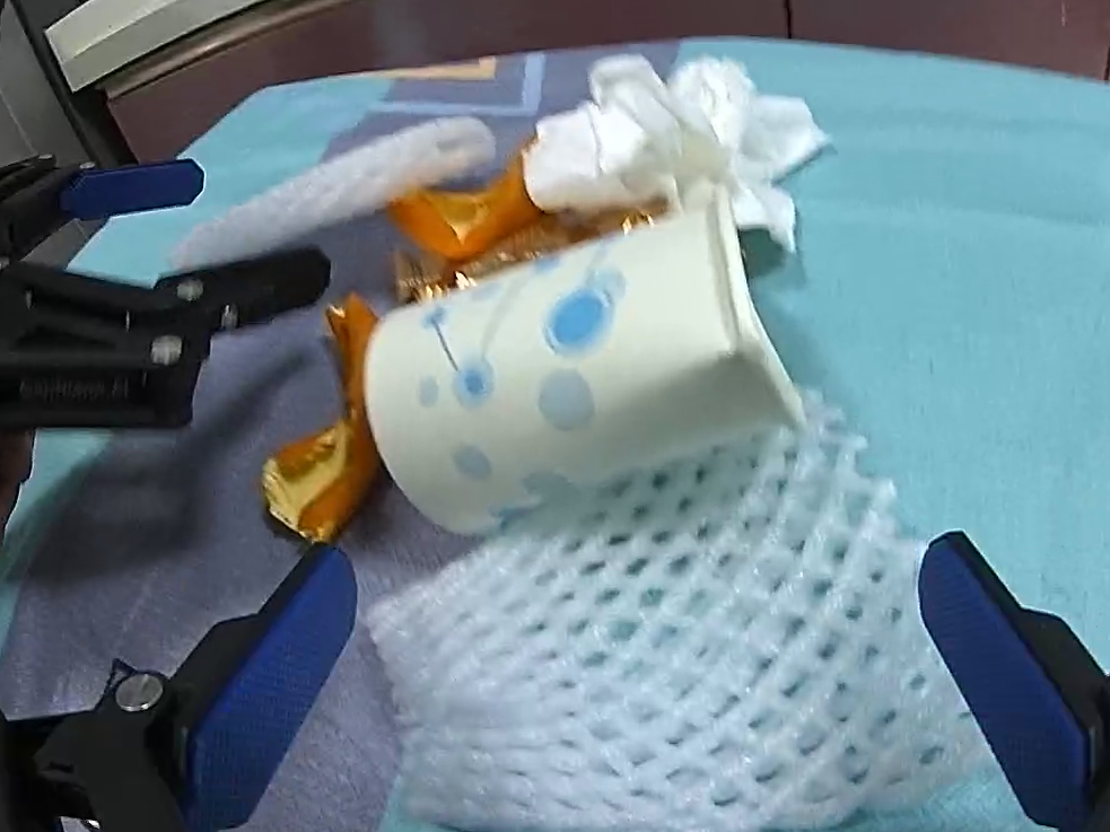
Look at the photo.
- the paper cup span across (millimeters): 42
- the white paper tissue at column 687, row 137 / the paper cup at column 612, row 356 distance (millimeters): 89
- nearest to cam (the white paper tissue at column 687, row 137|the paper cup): paper cup
